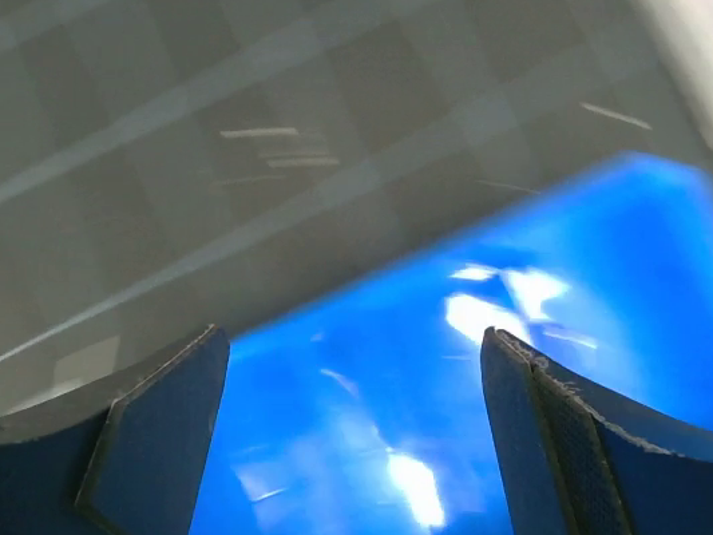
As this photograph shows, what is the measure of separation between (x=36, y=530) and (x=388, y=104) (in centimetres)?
33.4

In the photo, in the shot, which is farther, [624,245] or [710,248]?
[624,245]

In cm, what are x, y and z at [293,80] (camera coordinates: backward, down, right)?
(-36.5, -12.9, -4.3)

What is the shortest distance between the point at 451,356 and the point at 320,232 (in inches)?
4.72

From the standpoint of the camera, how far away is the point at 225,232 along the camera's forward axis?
0.360 metres

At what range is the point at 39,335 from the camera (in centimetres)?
36.1

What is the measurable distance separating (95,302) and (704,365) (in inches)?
15.93

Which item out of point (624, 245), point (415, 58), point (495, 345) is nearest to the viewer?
point (495, 345)

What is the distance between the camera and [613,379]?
1.090 ft

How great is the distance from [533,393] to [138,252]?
31.8 cm

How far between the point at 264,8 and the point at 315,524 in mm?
353

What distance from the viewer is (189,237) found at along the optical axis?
0.361m

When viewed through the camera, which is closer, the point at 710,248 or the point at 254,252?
the point at 710,248

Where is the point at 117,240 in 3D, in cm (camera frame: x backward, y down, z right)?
(-36.3, -1.9, -16.6)

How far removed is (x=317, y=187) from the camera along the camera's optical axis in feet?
1.176

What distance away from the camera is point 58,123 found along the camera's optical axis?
1.219 ft

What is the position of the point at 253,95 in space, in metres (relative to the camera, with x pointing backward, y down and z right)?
(-0.366, -0.119, -0.071)

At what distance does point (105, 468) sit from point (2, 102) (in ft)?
1.292

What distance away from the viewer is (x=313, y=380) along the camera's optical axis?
343 mm

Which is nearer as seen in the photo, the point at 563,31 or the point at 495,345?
the point at 495,345

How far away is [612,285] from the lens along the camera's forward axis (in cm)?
33.6

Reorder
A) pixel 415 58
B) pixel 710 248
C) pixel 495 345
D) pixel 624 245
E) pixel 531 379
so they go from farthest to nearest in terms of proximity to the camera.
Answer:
pixel 415 58, pixel 624 245, pixel 710 248, pixel 495 345, pixel 531 379

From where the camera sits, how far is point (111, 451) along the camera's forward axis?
3.26 inches
